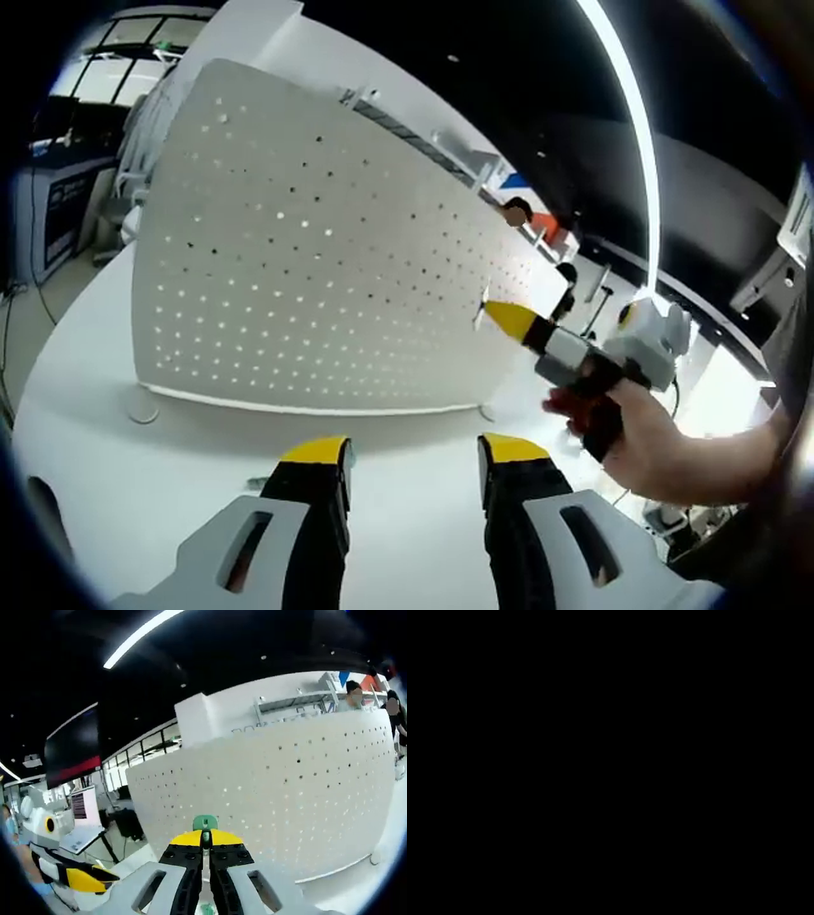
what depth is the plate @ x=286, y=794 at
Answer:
about 0.18 m
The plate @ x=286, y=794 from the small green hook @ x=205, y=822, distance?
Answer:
about 0.14 m
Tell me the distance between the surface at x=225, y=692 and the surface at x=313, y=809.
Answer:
about 2.96 m
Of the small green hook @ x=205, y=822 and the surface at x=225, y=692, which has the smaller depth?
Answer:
the small green hook @ x=205, y=822
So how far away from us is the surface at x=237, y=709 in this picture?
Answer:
about 2.54 m
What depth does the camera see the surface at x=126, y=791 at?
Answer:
about 2.56 m
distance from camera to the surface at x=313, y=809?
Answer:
about 0.16 m
